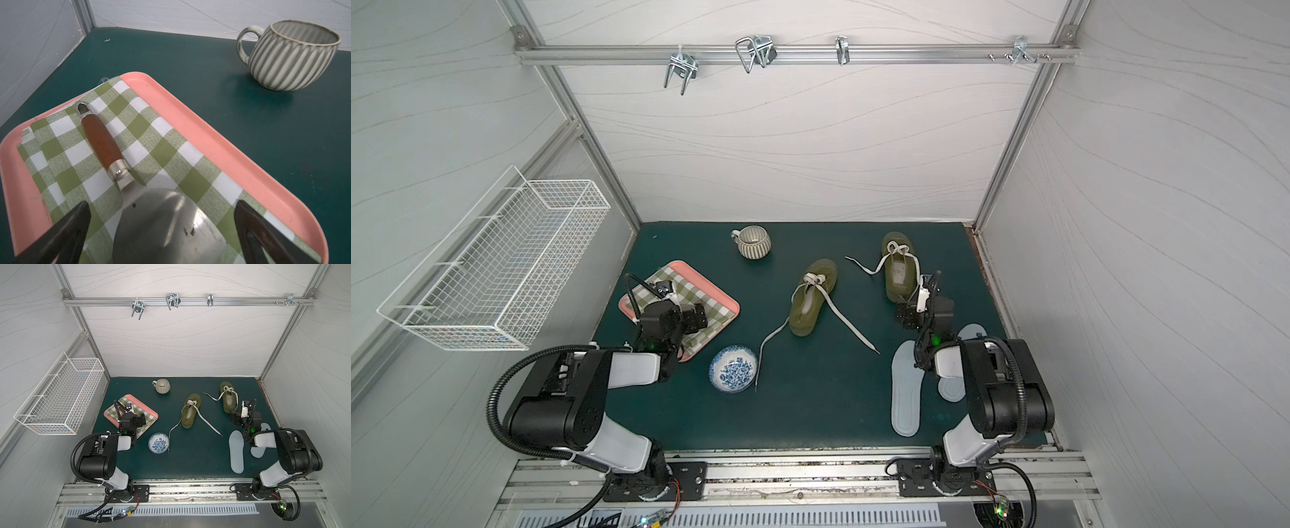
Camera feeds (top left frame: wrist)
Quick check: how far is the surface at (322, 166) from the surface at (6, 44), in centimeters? 50.2 centimeters.
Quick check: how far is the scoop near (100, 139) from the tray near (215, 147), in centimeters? 13.6 centimeters.
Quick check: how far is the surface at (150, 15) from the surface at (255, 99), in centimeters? 32.3 centimeters.
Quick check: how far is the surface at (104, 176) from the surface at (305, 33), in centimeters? 34.8 centimeters.
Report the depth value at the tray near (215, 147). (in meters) 0.190 meters.
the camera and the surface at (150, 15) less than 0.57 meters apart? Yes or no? Yes.
